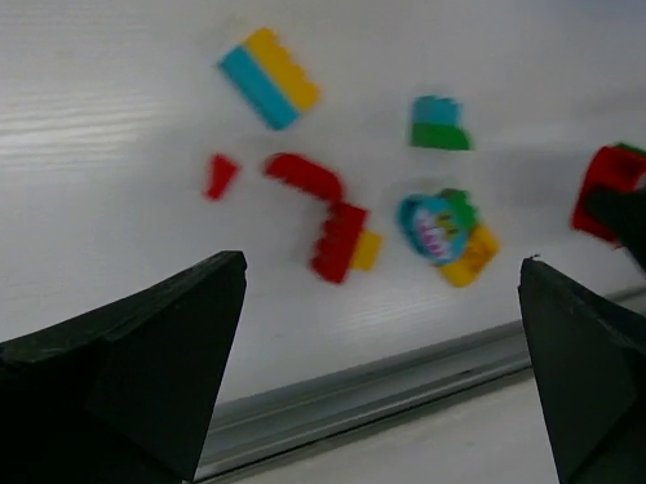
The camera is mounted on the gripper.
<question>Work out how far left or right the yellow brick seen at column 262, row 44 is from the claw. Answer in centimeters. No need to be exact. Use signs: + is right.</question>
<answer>-9</answer>
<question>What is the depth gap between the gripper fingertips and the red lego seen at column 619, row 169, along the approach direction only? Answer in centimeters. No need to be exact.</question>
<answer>15</answer>
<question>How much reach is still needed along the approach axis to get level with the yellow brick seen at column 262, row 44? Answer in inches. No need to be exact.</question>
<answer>9</answer>
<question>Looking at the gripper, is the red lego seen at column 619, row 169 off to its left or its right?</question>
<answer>right</answer>
